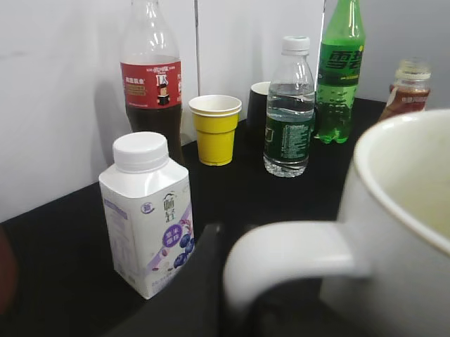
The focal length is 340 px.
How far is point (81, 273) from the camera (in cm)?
29.4
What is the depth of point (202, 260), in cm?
9.1
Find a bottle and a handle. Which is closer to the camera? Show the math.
Bottle: pixel (290, 121), depth ≈ 41.9 cm
Handle: pixel (278, 253), depth ≈ 7.5 cm
Comparison: 7.5 < 41.9
Answer: handle
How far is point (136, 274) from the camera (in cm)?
26.7
